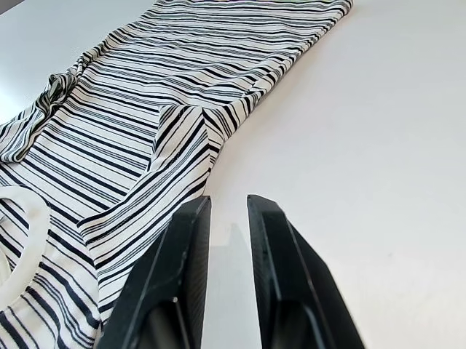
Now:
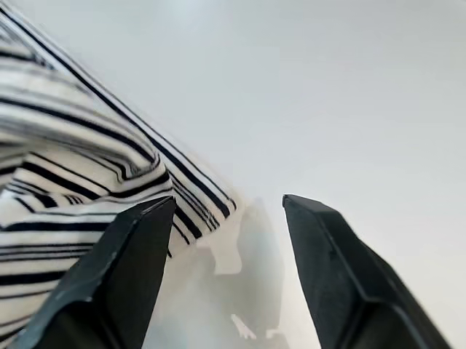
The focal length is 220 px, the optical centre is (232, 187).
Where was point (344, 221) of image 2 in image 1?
on the gripper
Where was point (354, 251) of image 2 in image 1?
on the gripper
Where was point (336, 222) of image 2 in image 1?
on the gripper
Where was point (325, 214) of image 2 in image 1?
on the gripper
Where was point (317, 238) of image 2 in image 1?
on the gripper
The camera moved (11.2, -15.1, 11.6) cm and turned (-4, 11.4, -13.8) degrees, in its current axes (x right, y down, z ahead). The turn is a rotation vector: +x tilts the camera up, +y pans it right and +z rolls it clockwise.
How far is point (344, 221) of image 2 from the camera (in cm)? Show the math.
Same point in image 1: it moves with the camera, so can't triangulate
Depth ≈ 6.8 cm
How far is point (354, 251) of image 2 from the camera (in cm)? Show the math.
Same point in image 1: it moves with the camera, so can't triangulate
Depth ≈ 5.9 cm
